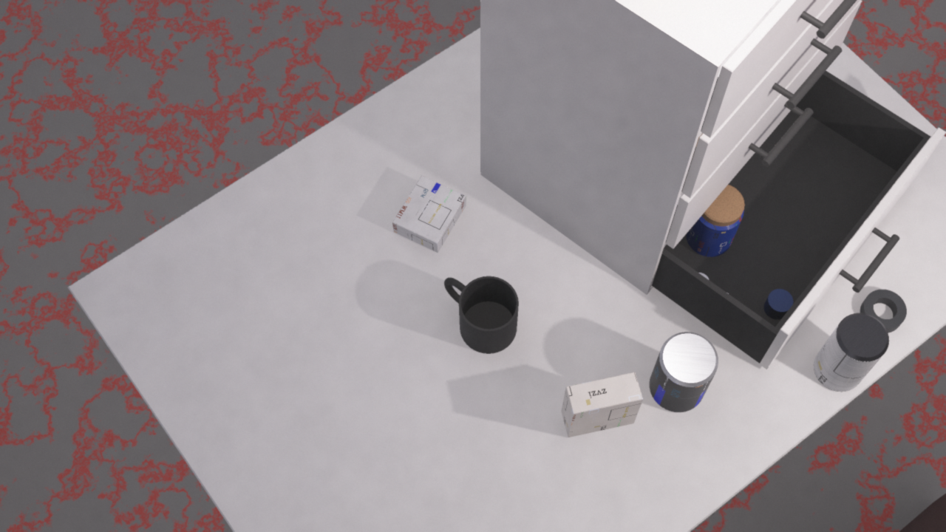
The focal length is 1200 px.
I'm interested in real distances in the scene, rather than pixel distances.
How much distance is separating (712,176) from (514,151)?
29.3 cm

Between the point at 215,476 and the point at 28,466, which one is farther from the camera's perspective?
the point at 28,466

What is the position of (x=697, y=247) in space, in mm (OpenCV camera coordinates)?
(311, -25, 1661)

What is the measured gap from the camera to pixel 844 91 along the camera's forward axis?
168.3cm

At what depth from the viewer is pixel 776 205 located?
5.611 feet

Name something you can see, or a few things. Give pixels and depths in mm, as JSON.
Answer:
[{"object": "box", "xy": [601, 404], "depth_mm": 1492}, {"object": "can", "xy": [851, 352], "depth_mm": 1495}]

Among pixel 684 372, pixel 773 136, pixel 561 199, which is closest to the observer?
pixel 684 372

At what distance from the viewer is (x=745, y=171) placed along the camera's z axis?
173.4 centimetres

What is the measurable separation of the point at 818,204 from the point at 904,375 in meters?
1.047

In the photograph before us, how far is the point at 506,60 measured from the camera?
144.2cm

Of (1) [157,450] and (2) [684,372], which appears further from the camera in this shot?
(1) [157,450]

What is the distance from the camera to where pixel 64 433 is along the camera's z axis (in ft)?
8.381

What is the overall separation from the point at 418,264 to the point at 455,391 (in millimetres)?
194

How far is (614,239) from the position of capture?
5.254ft

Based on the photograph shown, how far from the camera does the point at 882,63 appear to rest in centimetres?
294.5

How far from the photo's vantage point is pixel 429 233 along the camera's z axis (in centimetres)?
167.1

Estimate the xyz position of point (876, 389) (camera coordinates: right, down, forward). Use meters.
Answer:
(0.872, 0.266, 2.588)

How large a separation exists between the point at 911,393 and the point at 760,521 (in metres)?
0.448
